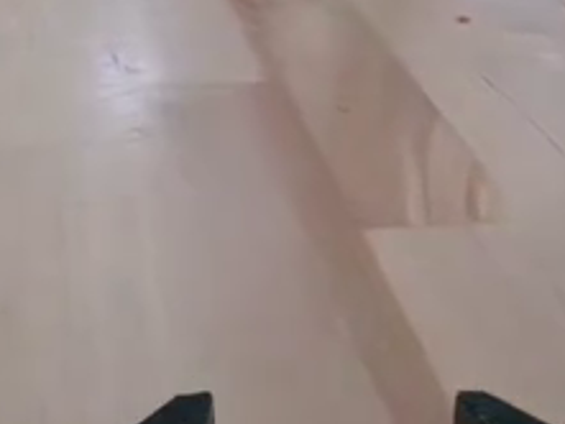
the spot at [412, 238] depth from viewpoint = 21.2 cm
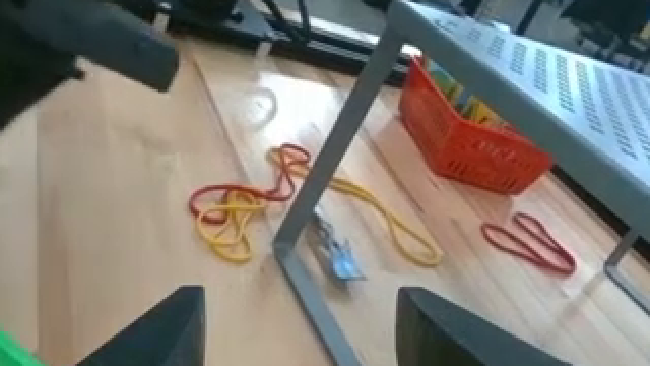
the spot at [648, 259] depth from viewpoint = 63.0 cm
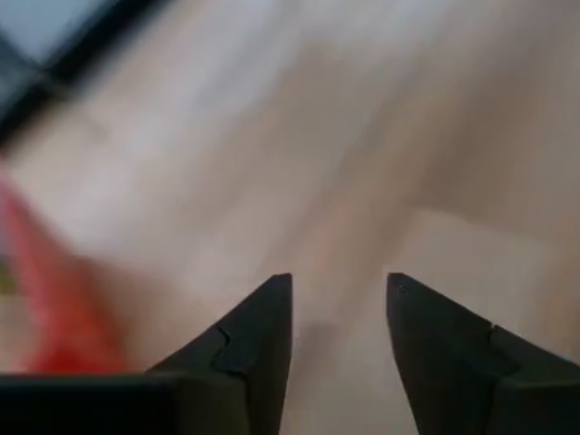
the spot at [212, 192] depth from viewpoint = 18.7 cm
